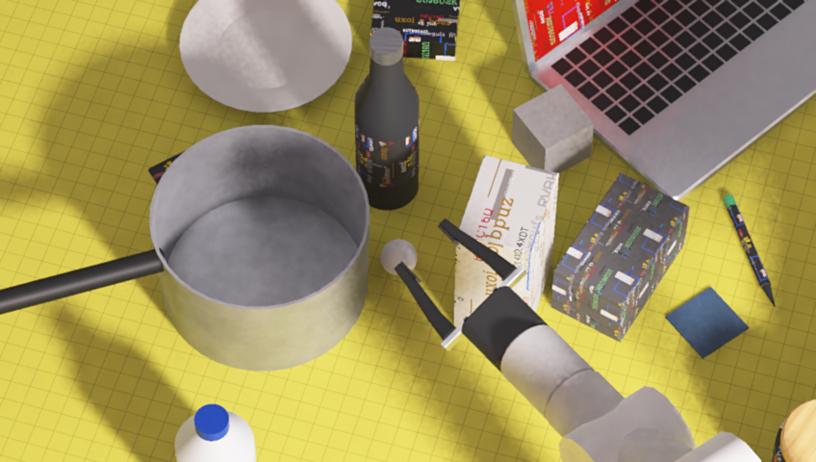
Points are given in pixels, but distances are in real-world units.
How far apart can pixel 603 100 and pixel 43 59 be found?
0.56m

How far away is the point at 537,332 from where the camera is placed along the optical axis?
7.577 ft

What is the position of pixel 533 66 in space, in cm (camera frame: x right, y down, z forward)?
(12.3, -16.1, 280.1)

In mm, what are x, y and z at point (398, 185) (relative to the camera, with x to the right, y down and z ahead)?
(-9, -43, 2696)

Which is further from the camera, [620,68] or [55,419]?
[620,68]

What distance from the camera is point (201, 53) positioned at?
9.239 ft

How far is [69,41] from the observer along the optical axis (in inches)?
111.70

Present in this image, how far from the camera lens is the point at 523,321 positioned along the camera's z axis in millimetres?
2326

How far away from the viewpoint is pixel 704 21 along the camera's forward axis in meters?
2.84

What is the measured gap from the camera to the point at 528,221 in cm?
253.5

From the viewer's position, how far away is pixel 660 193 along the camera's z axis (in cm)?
265.9

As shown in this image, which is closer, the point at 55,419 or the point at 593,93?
the point at 55,419

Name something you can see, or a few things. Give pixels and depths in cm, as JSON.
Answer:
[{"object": "box", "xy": [620, 257], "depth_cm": 262.1}, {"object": "pot", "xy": [246, 249], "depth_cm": 270.0}]

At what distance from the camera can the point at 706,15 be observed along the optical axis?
2.84 meters

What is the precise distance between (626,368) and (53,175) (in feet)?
1.92

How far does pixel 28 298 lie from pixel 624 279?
0.54 meters

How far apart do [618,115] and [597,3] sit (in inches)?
4.83
